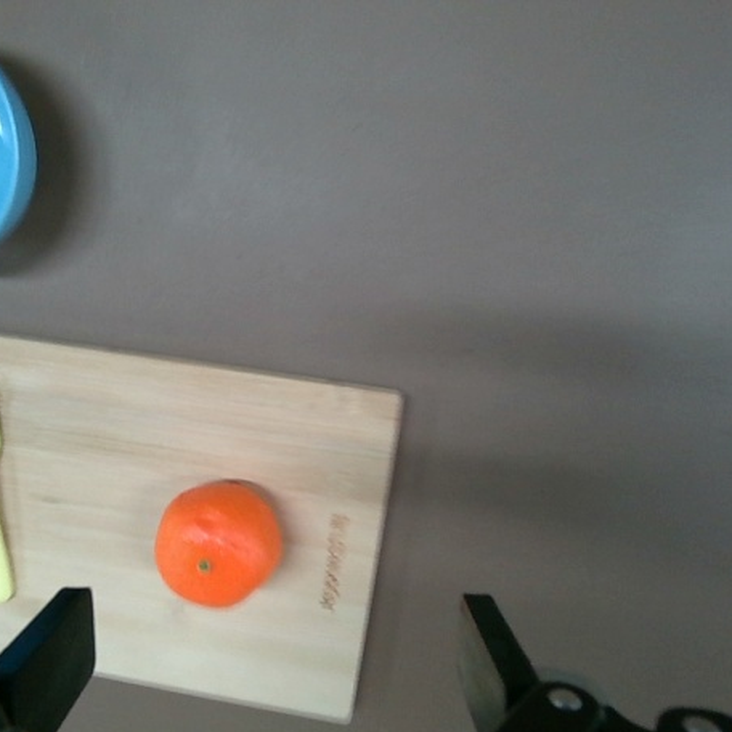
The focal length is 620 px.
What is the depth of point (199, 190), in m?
0.377
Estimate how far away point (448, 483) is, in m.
0.401
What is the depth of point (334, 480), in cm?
39.6
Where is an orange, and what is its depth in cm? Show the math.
Pixel: (220, 538)
Edges: (171, 588), (262, 497)
Span in pixels = sqrt((262 - 171)^2 + (588 - 497)^2) = 129 px
Actual span ≈ 7.5 cm
Depth = focal length * actual span / span in pixels = 620 * 7.5 / 129 = 36.0 cm
